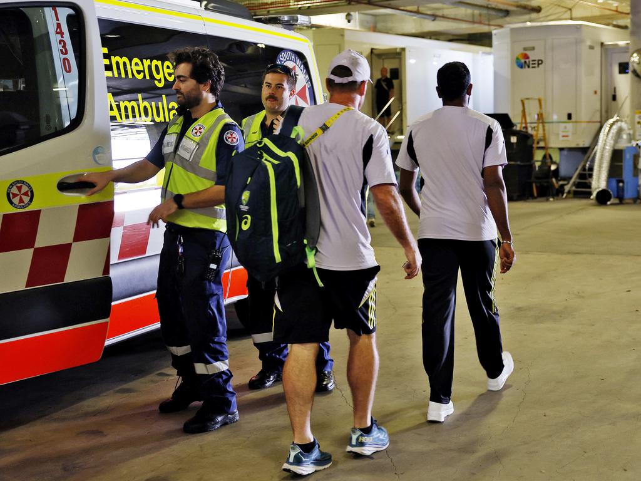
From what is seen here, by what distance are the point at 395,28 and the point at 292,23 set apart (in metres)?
16.5

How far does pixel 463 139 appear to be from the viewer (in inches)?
134

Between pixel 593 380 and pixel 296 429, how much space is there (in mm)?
1756

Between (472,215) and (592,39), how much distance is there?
1194 cm

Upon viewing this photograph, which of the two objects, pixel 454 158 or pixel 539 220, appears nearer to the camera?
pixel 454 158

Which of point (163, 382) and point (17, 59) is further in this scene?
point (163, 382)

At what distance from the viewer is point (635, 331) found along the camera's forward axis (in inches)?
191

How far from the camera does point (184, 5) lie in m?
4.21

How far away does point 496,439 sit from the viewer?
3.28 m

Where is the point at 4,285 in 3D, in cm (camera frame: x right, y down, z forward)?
(-119, 17, 307)

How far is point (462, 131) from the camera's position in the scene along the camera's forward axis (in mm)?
3416

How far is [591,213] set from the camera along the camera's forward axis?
1105 centimetres

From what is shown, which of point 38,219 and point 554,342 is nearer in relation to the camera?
point 38,219

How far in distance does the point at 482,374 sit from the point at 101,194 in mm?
2096

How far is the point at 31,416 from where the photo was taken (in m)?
3.73

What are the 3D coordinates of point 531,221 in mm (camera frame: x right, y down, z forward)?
(2661, -240, 10273)

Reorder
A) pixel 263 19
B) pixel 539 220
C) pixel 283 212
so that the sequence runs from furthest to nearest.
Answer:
pixel 539 220 > pixel 263 19 > pixel 283 212

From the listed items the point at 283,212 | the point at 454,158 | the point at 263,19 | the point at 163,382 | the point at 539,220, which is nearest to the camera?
the point at 283,212

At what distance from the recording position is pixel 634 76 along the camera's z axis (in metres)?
12.3

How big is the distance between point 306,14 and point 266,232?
13722 millimetres

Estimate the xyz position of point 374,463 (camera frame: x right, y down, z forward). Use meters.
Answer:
(0.20, 0.84, 3.07)

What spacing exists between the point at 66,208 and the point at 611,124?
1099cm

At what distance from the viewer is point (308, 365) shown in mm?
2924
